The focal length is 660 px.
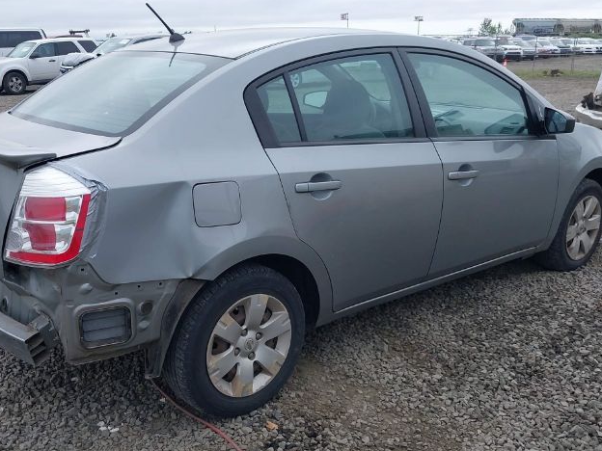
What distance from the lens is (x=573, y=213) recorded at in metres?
4.70

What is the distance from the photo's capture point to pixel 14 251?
2496 mm

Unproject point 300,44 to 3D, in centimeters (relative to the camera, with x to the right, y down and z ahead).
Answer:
(0, -88, 328)

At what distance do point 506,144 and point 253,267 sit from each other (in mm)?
1932

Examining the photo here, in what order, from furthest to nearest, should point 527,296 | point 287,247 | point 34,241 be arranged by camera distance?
point 527,296
point 287,247
point 34,241

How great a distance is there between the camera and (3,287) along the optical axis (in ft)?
9.16

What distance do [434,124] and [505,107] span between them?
0.74 meters

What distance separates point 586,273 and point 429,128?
6.45ft

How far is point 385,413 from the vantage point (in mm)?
3127

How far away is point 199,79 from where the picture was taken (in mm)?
2961

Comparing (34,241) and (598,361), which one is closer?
(34,241)

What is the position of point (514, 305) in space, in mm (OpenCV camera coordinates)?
(1354, 514, 4294)

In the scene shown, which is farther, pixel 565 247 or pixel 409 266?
pixel 565 247

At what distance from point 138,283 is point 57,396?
3.37 ft

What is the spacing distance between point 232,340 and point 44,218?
38.1 inches

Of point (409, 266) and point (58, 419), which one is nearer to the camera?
point (58, 419)

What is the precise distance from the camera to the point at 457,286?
15.0 ft

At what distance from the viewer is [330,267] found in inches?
126

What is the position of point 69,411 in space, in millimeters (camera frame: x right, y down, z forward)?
(-1090, 877, 3044)

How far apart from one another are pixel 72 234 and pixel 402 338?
2.12 m

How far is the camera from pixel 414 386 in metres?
3.36

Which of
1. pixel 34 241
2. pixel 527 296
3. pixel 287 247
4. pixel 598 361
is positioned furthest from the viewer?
pixel 527 296

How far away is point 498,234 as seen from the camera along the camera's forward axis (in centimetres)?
407
